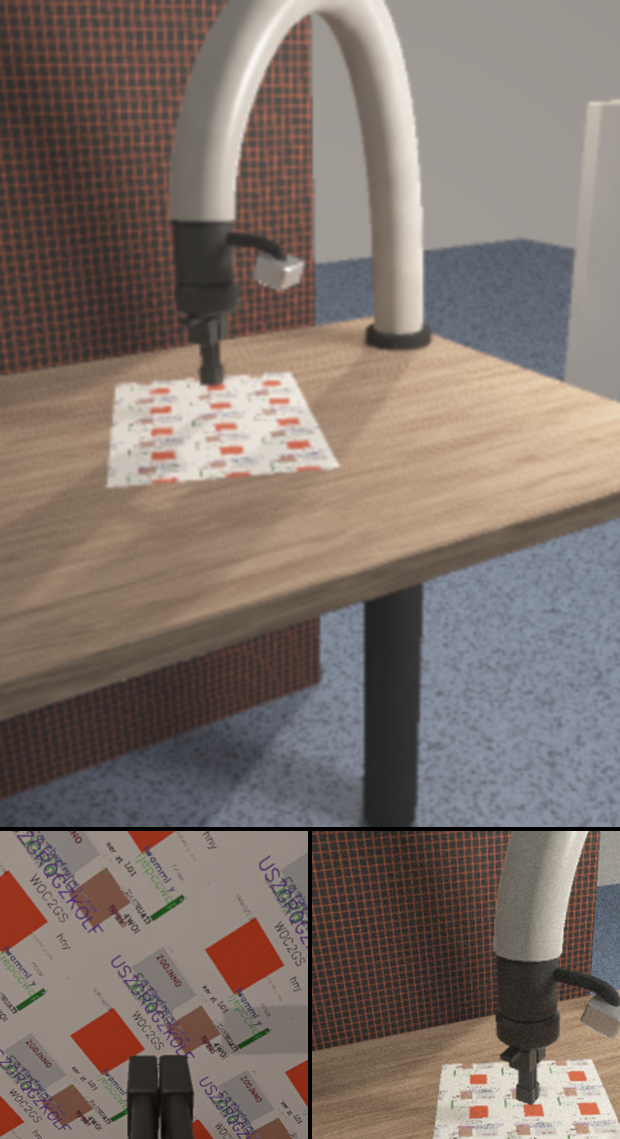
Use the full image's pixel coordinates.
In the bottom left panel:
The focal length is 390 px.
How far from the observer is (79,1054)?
16.5 cm

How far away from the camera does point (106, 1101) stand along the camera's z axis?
17.4cm

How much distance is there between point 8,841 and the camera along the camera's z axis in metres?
0.14

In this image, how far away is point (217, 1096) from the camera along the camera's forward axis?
0.17 metres

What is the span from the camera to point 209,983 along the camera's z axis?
0.16 metres

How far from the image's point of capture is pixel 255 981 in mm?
156

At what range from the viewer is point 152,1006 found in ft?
0.52

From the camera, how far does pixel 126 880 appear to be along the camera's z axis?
0.463 feet

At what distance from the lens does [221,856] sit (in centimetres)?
13.9
